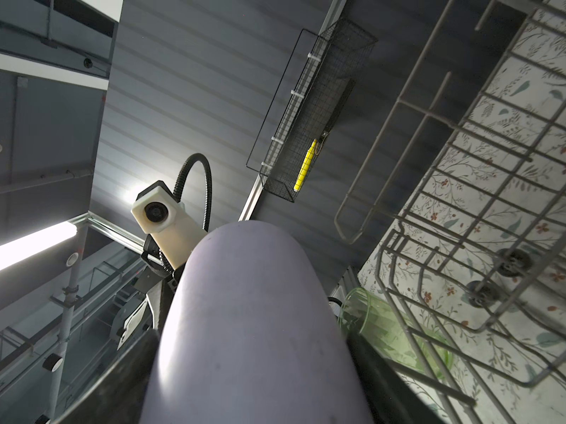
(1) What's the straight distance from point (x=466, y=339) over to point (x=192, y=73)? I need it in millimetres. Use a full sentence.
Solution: A string stretched from point (x=466, y=339) to point (x=192, y=73) would measure 802 millimetres.
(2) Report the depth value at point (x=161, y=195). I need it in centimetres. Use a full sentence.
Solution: Point (x=161, y=195) appears at a camera distance of 20.7 centimetres.
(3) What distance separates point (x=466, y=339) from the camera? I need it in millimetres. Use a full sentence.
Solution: The camera is separated from point (x=466, y=339) by 371 millimetres.
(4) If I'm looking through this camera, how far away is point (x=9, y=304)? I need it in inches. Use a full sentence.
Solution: Point (x=9, y=304) lies at roughly 91.0 inches from the camera.
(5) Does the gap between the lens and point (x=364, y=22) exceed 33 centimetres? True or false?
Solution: true
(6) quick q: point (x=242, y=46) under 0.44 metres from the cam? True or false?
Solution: false
